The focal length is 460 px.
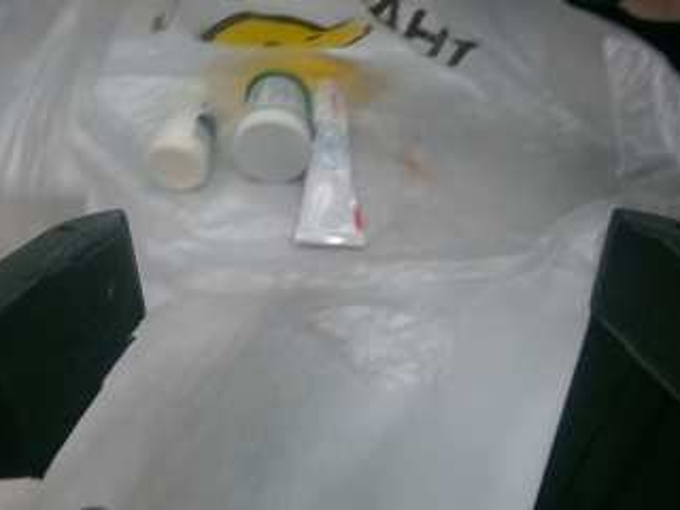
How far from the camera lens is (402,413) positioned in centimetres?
17.8

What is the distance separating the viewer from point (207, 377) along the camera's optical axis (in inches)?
7.14

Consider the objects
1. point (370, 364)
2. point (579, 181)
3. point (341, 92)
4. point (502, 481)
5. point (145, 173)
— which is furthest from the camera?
point (341, 92)

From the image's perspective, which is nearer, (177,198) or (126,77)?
(177,198)

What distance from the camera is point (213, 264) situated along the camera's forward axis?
0.715 ft

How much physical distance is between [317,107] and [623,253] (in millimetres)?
239

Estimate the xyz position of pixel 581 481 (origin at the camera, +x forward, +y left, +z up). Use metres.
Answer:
(0.166, -0.088, -0.083)

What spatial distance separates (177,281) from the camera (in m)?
0.21

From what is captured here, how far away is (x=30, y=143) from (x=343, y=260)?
0.646ft

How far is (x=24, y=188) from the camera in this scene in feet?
0.79

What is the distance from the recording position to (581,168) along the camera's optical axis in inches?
11.51

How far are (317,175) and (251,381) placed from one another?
0.12 metres

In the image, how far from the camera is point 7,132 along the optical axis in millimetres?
268

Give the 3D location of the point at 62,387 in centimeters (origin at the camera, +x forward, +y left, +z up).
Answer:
(6.4, 3.9, -1.9)

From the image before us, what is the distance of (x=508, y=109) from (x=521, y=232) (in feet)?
0.41

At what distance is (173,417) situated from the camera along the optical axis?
0.17 metres

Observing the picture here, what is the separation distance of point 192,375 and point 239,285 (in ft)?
0.15

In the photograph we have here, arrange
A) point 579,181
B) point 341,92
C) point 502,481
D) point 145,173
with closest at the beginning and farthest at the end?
1. point 502,481
2. point 145,173
3. point 579,181
4. point 341,92

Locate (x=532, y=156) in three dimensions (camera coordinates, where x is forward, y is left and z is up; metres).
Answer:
(0.296, -0.124, 0.064)

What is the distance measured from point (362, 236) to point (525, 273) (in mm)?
85

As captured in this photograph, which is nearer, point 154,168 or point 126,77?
point 154,168

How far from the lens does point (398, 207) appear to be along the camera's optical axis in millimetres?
255

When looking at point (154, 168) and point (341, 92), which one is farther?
point (341, 92)
